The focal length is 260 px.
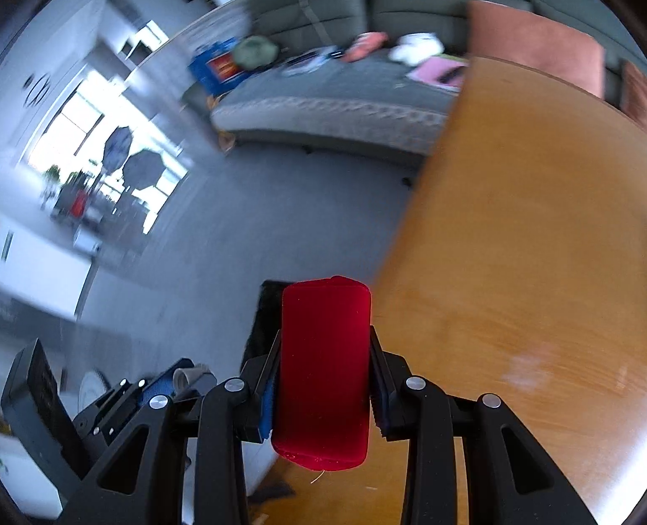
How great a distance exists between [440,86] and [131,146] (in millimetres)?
3837

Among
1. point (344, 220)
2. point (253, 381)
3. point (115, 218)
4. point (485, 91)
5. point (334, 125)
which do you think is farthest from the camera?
point (115, 218)

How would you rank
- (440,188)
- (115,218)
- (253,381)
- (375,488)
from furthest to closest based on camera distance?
(115,218), (440,188), (375,488), (253,381)

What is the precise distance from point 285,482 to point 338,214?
102.9 centimetres

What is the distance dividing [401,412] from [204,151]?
2.323 meters

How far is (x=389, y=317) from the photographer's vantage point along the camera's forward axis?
7.69 inches

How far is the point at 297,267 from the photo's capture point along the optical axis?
1.080 m

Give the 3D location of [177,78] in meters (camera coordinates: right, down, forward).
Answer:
(-0.914, -1.162, 1.101)

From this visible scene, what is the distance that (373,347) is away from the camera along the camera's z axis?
95 mm

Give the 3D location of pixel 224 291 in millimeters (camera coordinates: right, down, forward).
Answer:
(-481, 140, 1183)

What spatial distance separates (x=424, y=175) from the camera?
0.765 feet

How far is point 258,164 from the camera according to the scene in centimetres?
146.8

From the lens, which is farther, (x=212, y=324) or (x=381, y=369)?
(x=212, y=324)

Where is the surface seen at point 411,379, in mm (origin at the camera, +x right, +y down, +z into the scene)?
(29, 39, 75)

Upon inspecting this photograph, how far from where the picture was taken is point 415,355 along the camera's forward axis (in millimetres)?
177

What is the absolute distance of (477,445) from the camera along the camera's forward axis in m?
0.050

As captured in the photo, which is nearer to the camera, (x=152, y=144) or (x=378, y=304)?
(x=378, y=304)

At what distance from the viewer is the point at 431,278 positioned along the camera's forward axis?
0.639ft

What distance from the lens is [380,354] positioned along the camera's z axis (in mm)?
90

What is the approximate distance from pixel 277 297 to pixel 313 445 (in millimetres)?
781

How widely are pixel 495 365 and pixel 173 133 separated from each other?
3390 mm

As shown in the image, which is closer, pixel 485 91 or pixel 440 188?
pixel 440 188

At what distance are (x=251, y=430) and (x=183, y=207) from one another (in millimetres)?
1968
